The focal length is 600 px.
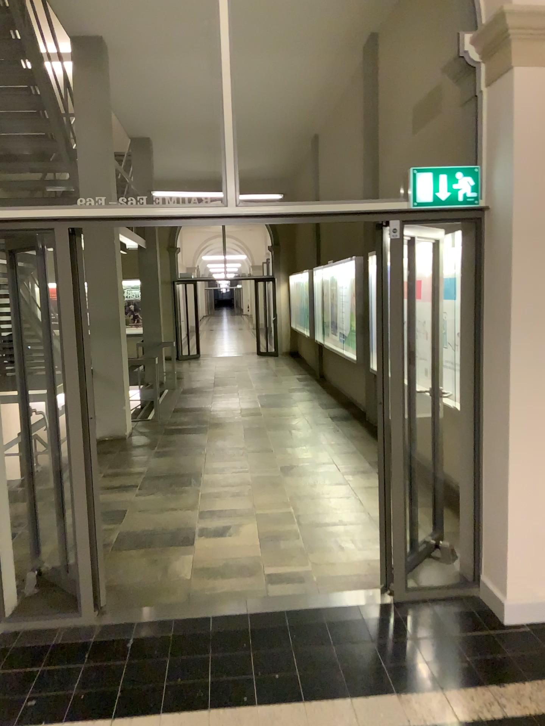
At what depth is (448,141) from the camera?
11.7 ft

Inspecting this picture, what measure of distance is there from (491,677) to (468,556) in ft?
3.49

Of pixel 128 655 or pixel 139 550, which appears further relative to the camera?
pixel 139 550

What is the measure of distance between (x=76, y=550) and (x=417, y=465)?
2078mm

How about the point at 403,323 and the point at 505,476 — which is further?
the point at 403,323

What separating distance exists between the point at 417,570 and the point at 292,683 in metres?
1.27

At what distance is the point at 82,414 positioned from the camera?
3121 millimetres

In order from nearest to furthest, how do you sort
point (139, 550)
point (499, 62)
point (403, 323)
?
point (499, 62) < point (403, 323) < point (139, 550)

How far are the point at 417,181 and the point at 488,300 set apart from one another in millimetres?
717

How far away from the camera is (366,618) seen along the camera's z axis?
3.19 meters

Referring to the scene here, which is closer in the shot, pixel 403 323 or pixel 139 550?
pixel 403 323

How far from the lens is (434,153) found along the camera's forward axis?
3797mm

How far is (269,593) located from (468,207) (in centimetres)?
242

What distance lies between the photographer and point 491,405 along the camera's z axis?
10.3 ft

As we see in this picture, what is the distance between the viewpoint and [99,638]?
10.1 feet

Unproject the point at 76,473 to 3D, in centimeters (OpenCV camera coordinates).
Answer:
(-103, 63, 319)

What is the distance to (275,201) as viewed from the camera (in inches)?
121

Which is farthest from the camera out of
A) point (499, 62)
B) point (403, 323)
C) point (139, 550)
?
point (139, 550)

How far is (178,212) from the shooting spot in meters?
3.04

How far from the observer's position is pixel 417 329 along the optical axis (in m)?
3.46

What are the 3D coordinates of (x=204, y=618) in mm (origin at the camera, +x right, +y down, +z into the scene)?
(-361, 1421, 3244)

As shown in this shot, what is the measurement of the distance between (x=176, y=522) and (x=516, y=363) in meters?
2.80

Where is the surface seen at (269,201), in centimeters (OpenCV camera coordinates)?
(-1, -79, 310)
